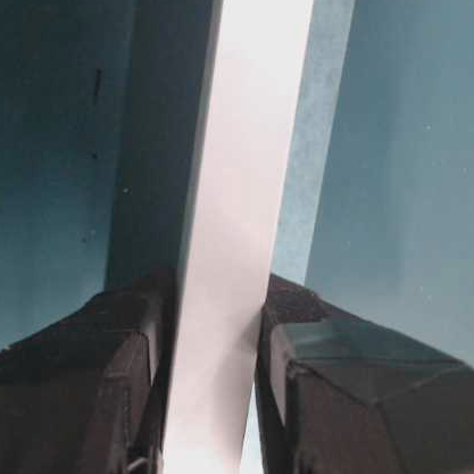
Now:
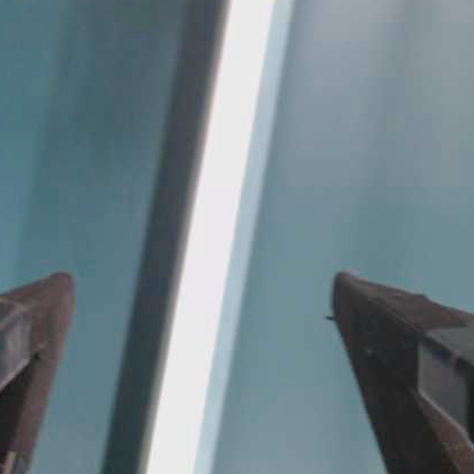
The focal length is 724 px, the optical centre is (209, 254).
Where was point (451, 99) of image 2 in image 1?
out of view
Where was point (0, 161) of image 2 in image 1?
out of view
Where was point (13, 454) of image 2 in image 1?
on the gripper
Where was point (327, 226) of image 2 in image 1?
[466, 165]
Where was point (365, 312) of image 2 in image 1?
on the gripper
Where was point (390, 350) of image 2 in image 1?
on the gripper
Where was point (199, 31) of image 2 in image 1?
out of view
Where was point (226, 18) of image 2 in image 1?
out of view
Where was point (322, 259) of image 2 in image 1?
[450, 225]
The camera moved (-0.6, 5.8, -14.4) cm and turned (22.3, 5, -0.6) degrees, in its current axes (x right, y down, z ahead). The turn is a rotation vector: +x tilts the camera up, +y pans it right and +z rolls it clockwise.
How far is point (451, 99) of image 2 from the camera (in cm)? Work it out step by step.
In image 1: out of view, so can't triangulate
Depth by eye ≈ 32.5 cm
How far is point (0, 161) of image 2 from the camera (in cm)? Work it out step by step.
In image 1: out of view, so can't triangulate
Depth by eye ≈ 29.3 cm
